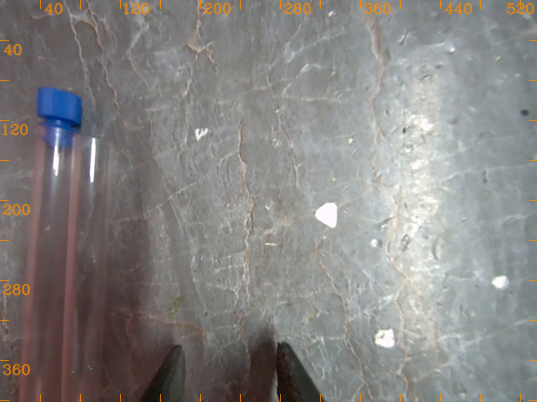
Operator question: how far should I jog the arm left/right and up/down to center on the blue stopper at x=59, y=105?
The gripper is lined up with the blue stopper at x=59, y=105 once it moves 2.6 inches left and 3.1 inches up.
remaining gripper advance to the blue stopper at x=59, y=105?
The approach depth from the fingertips to the blue stopper at x=59, y=105 is about 1.7 inches.
